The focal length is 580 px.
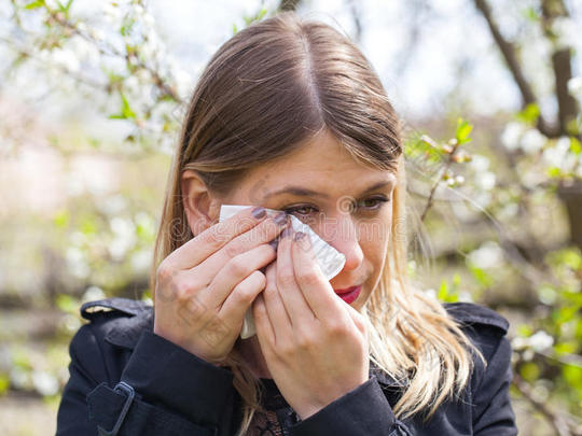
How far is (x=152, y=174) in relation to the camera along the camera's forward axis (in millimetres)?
5746

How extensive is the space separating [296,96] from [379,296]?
0.77 metres

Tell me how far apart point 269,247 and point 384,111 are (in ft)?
1.84

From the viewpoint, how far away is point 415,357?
72.5 inches

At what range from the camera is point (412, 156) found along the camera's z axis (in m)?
2.12

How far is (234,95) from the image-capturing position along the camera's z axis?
1.70 metres

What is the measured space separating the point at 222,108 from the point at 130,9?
2.00 feet

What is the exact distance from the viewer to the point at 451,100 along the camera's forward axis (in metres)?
4.02

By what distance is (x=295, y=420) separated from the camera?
5.17ft

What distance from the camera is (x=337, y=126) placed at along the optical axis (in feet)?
5.24

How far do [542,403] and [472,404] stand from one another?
0.88 m

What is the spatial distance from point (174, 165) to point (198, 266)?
0.50 meters

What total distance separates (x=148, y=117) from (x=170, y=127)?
0.31 ft

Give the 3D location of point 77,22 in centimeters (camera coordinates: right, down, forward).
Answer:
(-77, -70, 209)

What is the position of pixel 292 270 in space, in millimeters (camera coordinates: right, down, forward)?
(4, 136, 1498)

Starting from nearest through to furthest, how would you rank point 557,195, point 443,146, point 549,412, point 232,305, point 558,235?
point 232,305, point 443,146, point 549,412, point 557,195, point 558,235

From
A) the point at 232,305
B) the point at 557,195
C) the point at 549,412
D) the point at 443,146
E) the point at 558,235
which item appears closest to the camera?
the point at 232,305

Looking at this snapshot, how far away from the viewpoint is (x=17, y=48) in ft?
7.88

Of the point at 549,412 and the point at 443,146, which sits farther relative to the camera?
the point at 549,412

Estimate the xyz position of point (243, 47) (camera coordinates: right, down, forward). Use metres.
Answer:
(-0.15, -0.53, 1.82)

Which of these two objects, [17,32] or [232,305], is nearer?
[232,305]

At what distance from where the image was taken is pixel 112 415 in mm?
1502

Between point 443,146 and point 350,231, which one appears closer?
point 350,231
